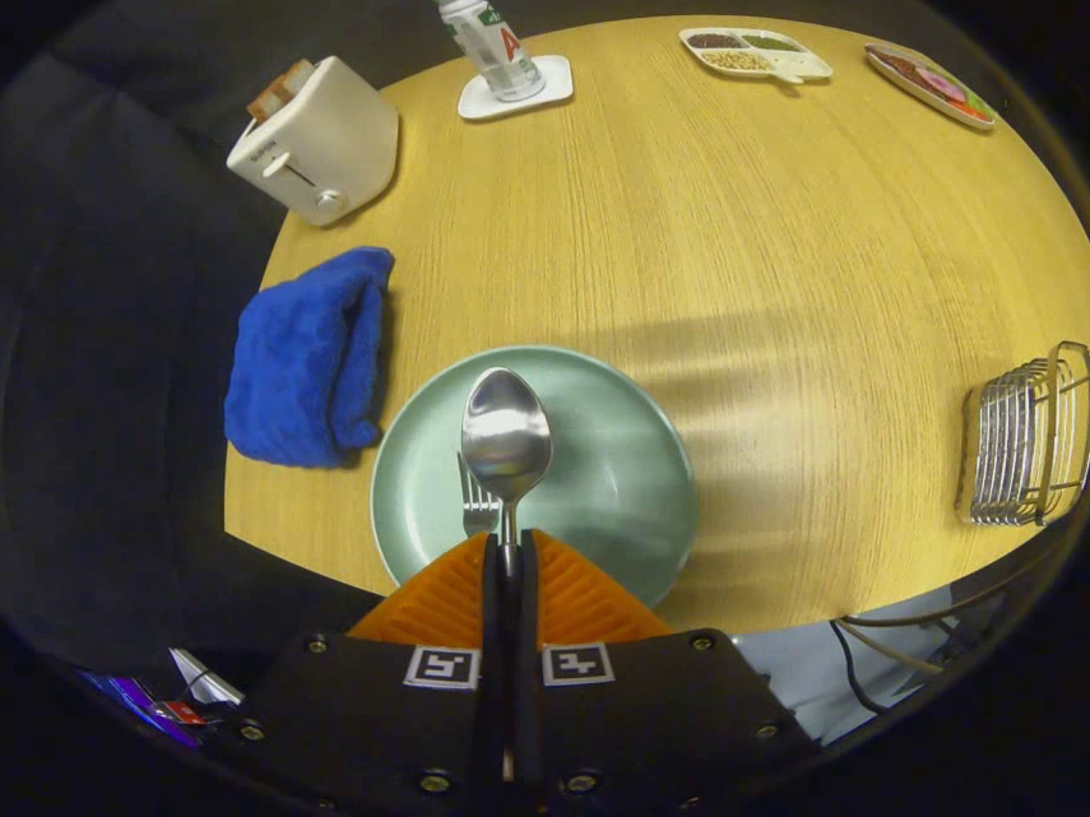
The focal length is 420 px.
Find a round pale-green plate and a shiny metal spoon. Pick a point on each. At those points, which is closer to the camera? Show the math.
Round pale-green plate: at (608, 502), depth ≈ 22.1 cm
Shiny metal spoon: at (506, 423), depth ≈ 15.2 cm
Depths: 15.2 < 22.1
Closer: shiny metal spoon
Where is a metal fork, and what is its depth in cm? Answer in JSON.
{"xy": [478, 521], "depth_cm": 24.4}
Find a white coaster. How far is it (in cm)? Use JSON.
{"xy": [478, 105], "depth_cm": 39.6}
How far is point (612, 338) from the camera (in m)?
0.262
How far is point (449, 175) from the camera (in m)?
0.379
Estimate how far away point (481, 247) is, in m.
0.329
